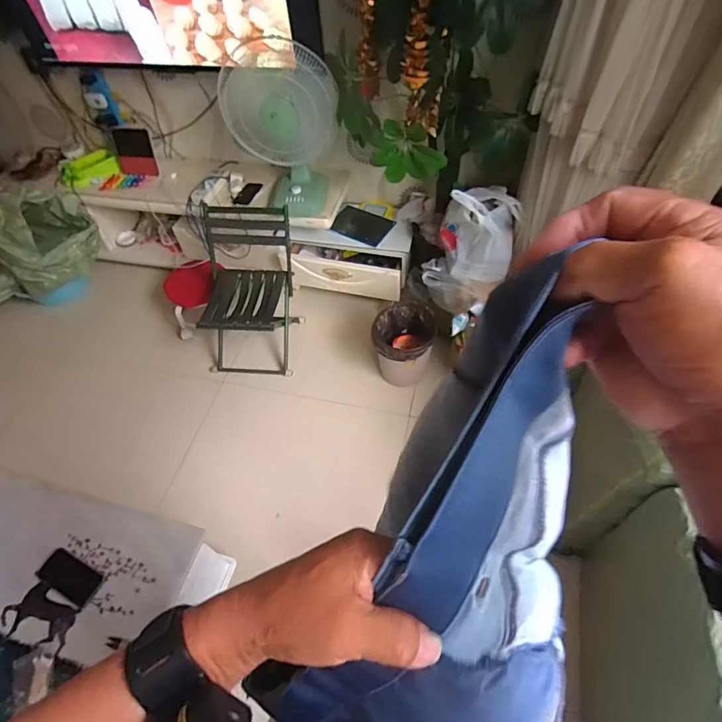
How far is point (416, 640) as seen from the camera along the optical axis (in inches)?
10.23

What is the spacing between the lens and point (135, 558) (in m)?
1.106

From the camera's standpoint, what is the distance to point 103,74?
191.7 centimetres

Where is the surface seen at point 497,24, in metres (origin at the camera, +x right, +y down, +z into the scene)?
(0.381, -0.936, 1.227)

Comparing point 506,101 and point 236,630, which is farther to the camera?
point 506,101

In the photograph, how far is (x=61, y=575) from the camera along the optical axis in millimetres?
1085

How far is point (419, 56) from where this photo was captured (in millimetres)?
1282

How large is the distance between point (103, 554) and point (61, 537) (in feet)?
0.445

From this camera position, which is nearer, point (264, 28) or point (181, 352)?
point (264, 28)

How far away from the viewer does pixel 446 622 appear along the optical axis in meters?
0.267

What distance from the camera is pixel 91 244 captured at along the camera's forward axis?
2.127 meters

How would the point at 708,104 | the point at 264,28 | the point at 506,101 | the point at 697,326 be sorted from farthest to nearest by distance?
the point at 264,28, the point at 506,101, the point at 708,104, the point at 697,326

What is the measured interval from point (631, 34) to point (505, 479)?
1.267 meters

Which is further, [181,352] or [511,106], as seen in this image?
[181,352]

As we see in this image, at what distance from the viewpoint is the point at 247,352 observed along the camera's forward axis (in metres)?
1.960

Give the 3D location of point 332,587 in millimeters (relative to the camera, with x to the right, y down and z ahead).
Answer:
(-17, 135, 263)

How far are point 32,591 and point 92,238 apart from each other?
5.320 feet

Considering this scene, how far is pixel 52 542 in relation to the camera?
1.137 m

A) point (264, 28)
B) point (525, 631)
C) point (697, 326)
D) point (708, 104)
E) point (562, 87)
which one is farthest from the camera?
point (264, 28)

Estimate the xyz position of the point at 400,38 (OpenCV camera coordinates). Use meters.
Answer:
(0.114, -0.934, 1.278)

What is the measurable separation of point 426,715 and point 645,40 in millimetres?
1365

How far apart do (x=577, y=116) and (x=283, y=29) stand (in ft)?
3.394

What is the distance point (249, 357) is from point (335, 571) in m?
1.760
